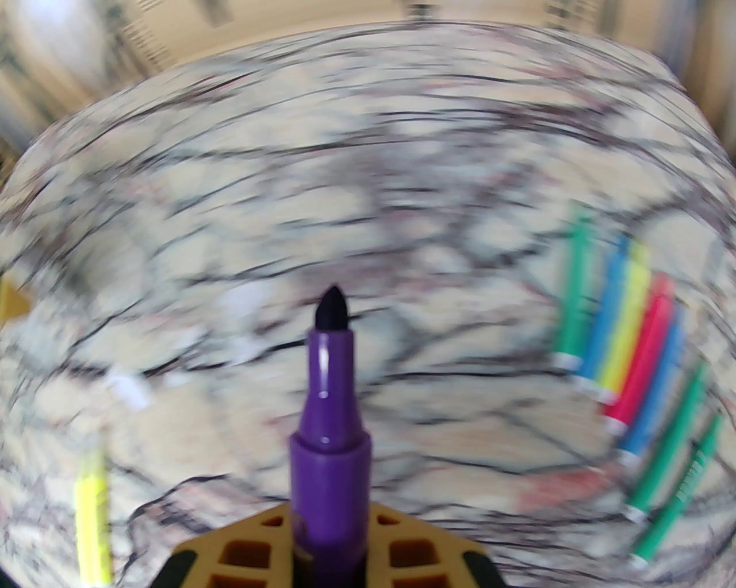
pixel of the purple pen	[328, 413]
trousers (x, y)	Can't see any trousers
